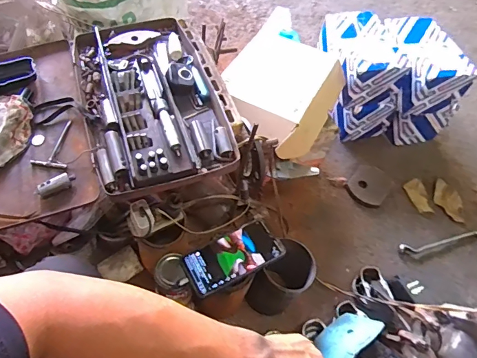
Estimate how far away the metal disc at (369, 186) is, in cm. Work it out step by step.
Opposite edges: (351, 174), (386, 199)
Actual span ~ 10.9 cm
Apparent span = sqrt((386 - 351)**2 + (199 - 174)**2) = 43 px
Focal length ~ 390 px
Distance from the camera = focal length * actual span / apparent span = 390 * 10.9 / 43 = 98.9 cm
